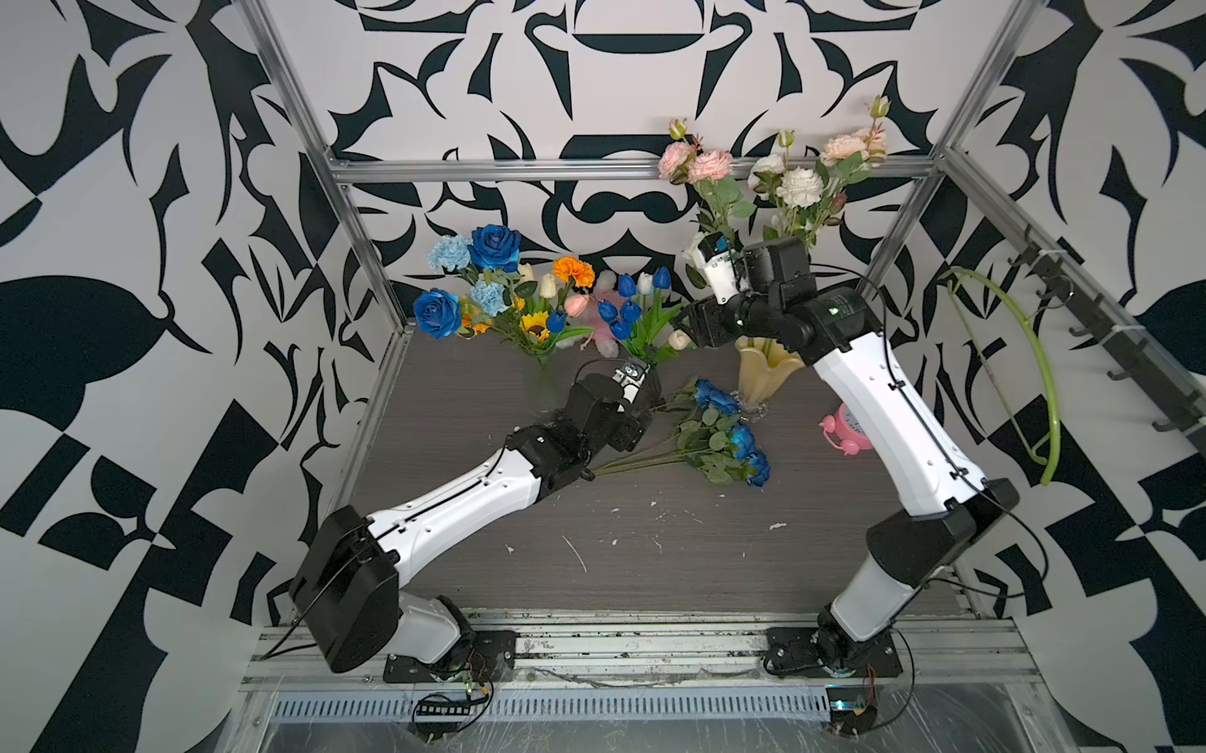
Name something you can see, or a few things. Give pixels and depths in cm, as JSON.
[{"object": "blue rose", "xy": [706, 394], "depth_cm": 102.5}, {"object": "blue rose low", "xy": [759, 474], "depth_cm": 91.1}, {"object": "black hook rail", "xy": [1110, 324], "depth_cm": 60.4}, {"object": "mixed sunflower bouquet", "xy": [480, 280], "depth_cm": 66.8}, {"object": "green curved hose", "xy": [1051, 473], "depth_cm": 68.4}]
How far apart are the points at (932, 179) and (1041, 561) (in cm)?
80.7
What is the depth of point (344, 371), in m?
1.000
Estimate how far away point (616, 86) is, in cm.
84.5
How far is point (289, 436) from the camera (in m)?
0.855
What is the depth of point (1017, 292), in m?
0.790
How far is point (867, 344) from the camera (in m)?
0.492
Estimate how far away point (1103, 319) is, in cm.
61.6
